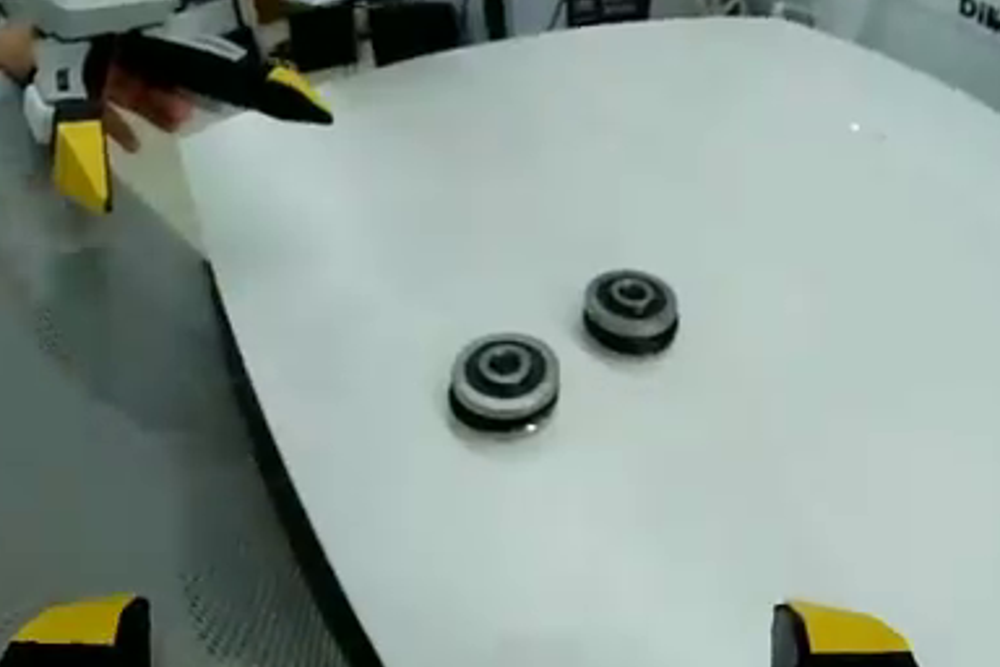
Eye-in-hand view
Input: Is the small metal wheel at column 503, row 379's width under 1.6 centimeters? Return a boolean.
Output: False
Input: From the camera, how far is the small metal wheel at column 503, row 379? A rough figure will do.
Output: 20 centimeters.
